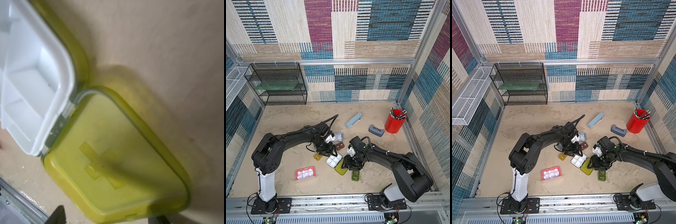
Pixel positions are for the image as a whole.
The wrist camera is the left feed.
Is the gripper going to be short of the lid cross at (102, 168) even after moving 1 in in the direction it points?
no

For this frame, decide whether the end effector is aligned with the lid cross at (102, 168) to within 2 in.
yes

